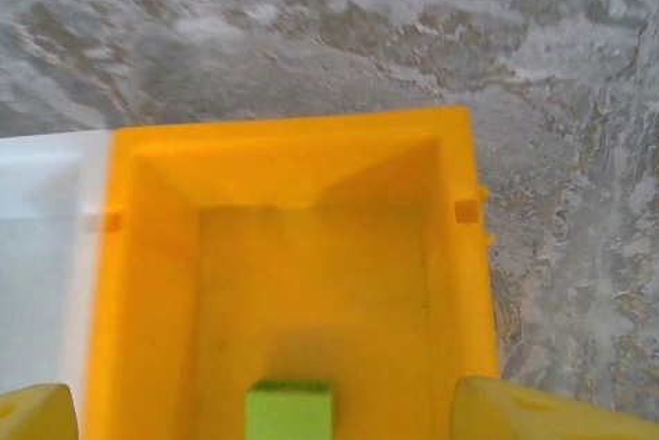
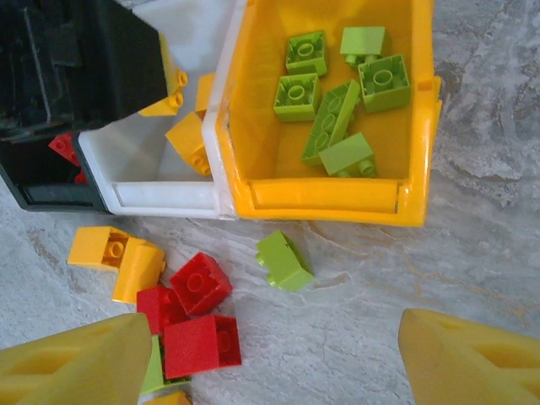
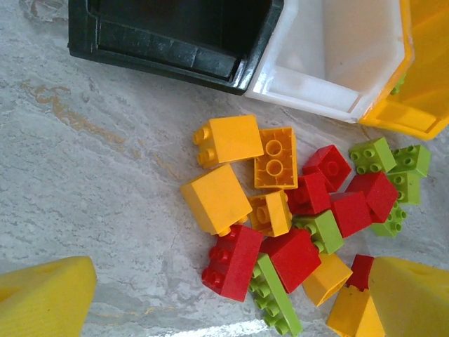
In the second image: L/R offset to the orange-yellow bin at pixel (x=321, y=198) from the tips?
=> right: 30 mm
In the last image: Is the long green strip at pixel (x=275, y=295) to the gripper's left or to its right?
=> right
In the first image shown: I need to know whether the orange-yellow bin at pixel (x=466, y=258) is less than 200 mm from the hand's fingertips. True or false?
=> true
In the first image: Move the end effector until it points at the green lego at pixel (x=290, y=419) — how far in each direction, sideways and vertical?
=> right: 11 mm, down: 79 mm
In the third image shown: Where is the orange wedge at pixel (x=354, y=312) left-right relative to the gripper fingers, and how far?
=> right: 107 mm
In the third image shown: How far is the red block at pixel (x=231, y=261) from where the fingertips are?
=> 95 mm
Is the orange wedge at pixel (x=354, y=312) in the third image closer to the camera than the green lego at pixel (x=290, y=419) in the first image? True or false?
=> false
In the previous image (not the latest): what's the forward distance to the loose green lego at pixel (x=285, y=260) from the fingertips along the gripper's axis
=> 100 mm
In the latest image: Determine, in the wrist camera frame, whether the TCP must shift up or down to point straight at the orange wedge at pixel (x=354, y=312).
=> down
